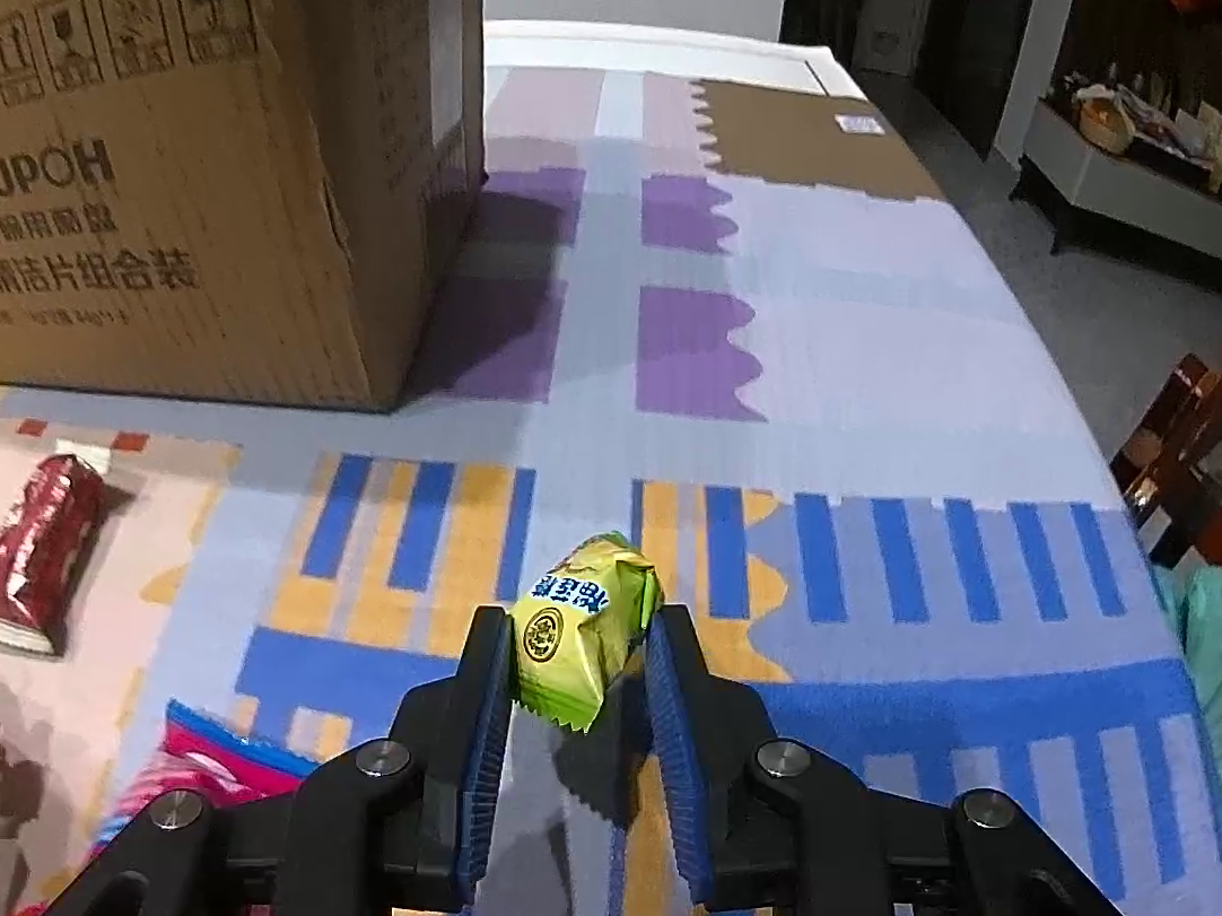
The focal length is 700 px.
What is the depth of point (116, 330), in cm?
17.1
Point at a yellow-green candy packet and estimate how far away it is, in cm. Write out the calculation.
Location: (578, 621)
Endpoints: (525, 594), (628, 654)
Apparent size = sqrt((628 - 525)**2 + (654 - 594)**2) = 119 px
Actual size ~ 1.9 cm
Depth = focal length * actual size / apparent size = 700 * 1.9 / 119 = 11.2 cm
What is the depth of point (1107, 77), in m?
1.488
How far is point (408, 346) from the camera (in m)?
0.197
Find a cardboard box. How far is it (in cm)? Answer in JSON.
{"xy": [176, 142], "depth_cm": 12.5}
